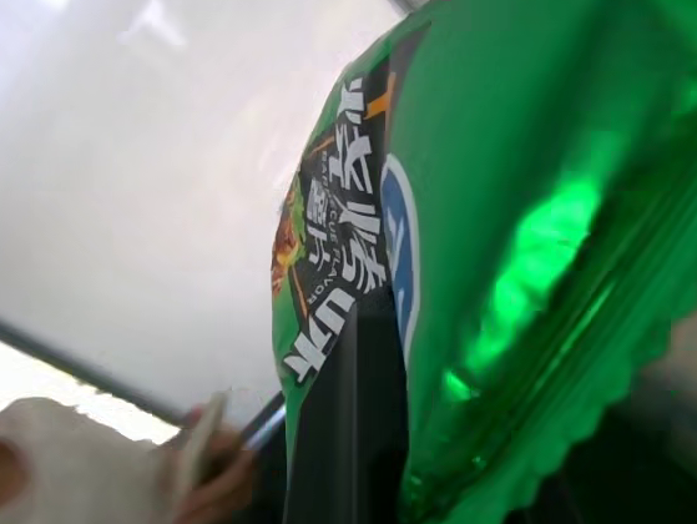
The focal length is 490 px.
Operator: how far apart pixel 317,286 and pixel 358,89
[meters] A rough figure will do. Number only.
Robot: 0.05
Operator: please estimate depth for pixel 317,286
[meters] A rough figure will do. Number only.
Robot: 0.13
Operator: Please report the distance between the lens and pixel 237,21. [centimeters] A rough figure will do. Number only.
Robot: 80
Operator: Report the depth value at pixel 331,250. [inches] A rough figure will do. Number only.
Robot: 5
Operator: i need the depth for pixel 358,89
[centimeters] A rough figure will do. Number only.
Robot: 12
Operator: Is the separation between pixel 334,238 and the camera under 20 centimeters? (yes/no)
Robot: yes
